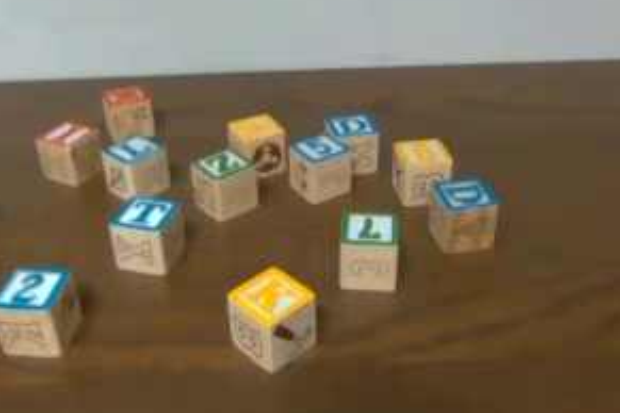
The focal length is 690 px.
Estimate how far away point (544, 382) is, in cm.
31.3
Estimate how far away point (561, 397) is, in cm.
30.6
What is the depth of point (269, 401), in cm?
30.4
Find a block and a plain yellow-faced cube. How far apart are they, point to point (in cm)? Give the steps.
Block: pixel (273, 328), depth ≈ 30.4 cm
Plain yellow-faced cube: pixel (420, 167), depth ≈ 41.9 cm
Difference across the image ≈ 10.9 cm
Depth difference = 41.9 - 30.4 = 11.5 cm
Total distance = sqrt(difference across the image^2 + depth difference^2) = sqrt(10.9^2 + 11.5^2) = 15.8 cm
